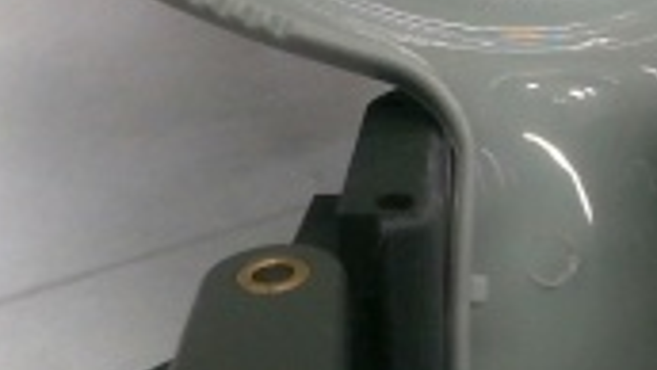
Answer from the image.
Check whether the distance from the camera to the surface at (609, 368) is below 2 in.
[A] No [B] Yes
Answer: [A]
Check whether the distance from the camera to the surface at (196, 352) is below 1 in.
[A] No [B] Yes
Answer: [A]
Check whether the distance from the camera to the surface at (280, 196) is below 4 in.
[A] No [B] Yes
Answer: [A]
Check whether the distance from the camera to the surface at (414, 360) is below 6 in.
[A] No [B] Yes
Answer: [B]
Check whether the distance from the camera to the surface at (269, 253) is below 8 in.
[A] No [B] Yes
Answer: [B]
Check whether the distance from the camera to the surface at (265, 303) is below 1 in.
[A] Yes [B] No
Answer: [B]
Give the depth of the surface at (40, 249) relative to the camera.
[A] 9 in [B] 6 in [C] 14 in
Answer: [B]
